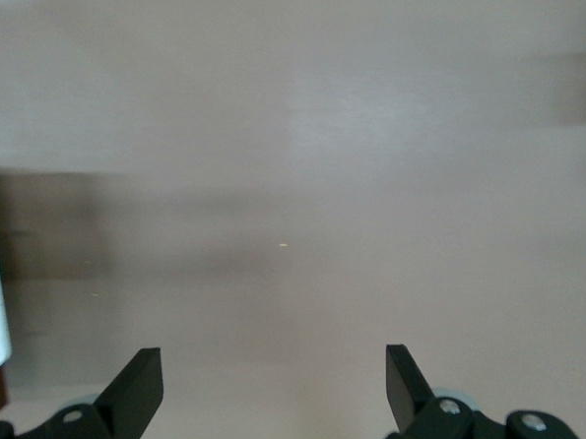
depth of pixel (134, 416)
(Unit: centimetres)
approximately 12.6 centimetres
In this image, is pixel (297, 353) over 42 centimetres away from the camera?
yep
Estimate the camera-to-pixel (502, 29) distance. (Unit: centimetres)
approximately 53.6 centimetres
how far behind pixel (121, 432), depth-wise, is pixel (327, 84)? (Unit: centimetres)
approximately 43.7 centimetres
